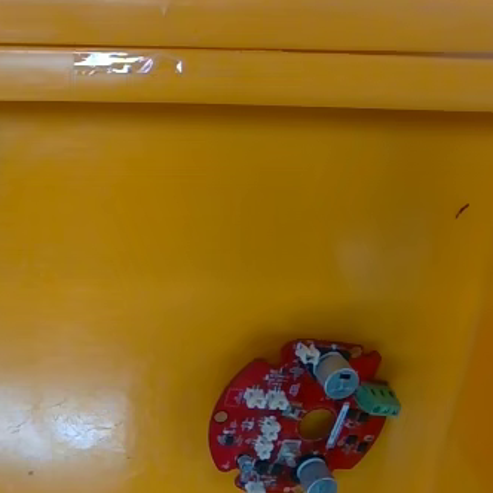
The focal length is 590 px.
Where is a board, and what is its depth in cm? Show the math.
Location: (303, 419)
Edge pixels: (242, 487), (357, 343)
Size in pixels = √((357 - 242)² + (487 - 343)²) = 184 px
Actual size ≈ 9.1 cm
Depth = focal length × actual size / size in pixels = 590 × 9.1 / 184 = 29.2 cm
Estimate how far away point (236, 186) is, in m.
0.244
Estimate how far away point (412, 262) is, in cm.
25.9
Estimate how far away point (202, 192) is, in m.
0.244
